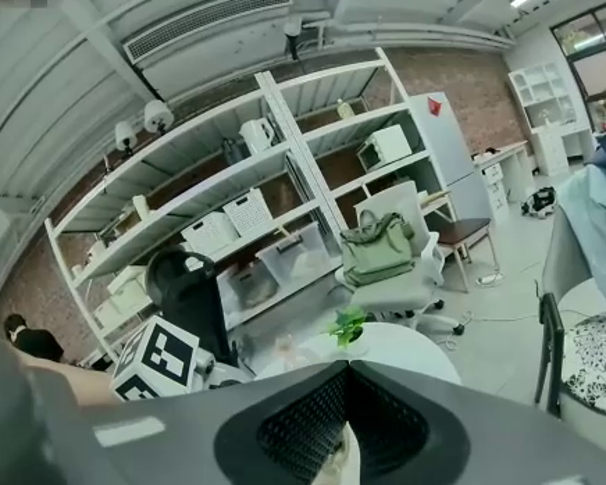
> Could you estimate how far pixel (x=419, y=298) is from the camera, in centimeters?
81.1 centimeters
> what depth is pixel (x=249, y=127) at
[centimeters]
136.1 centimeters
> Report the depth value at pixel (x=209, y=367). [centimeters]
22.2 centimeters
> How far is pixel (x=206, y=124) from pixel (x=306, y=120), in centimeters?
96.1 centimeters
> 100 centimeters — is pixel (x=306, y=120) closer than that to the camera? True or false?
false
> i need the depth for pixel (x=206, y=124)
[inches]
53.1 inches
